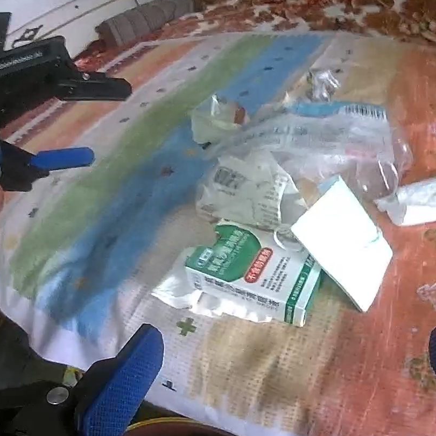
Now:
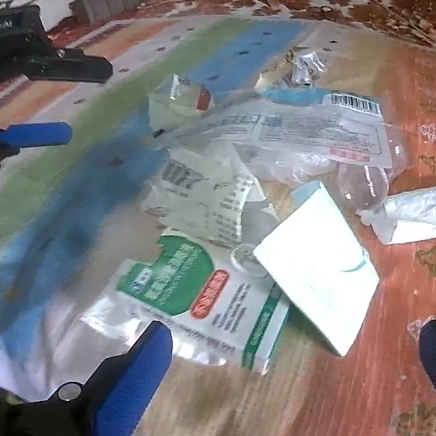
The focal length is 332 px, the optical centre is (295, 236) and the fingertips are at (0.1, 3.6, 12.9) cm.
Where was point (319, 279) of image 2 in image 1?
[343, 252]
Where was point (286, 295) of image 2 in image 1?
[318, 263]
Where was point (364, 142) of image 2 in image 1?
[371, 144]
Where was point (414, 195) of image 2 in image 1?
[422, 184]
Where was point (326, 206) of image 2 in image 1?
[345, 195]
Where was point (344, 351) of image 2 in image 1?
[365, 308]
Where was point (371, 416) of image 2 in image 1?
[388, 361]
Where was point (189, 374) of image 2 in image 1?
[242, 330]
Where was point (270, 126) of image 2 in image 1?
[298, 135]
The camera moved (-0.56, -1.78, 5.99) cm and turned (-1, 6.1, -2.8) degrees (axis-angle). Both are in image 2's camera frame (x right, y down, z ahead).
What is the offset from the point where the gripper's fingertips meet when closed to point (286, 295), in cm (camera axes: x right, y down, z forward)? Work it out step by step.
Match in image 1: (318, 263)
Lens distortion: small
Without the rotation = (318, 263) rotated by (1, -6.1, 2.8) degrees = (281, 257)
Disparity in y = 257 - 295 = -38 px
Pixels from centre = 257 - 236 = 21 px
Depth = (focal length · move down - pixels from centre · move ahead) / disparity = (332 · (-1.78) - 21 · 5.99) / (-38) = (-590.96 - 125.79) / (-38) = -716.75 / (-38) = 18.9 cm
Right of the camera = (x - centre x) · depth / focal length = (286 - 295) · 18.9 / 332 = -0.5 cm
Down from the camera = (y - centre y) · depth / focal length = (295 - 236) · 18.9 / 332 = 3.4 cm
From the fingertips = (right, down, depth) - fingertips = (-0.5, 3.4, 18.9) - (0.1, 3.6, 12.9) = (-0.6, -0.2, 6.0) cm
Between the fingers? no
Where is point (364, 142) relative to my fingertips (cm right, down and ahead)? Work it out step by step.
Match in image 1: (371, 144)
Lens distortion: too large to triangulate
Depth ≈ 20.9 cm
Right of the camera ≈ 4.5 cm
Down from the camera ≈ -6.2 cm
From the fingertips = (right, down, depth) - fingertips = (4.5, -6.2, 20.9) - (0.1, 3.6, 12.9) = (4.4, -9.8, 8.0) cm
Between the fingers? no
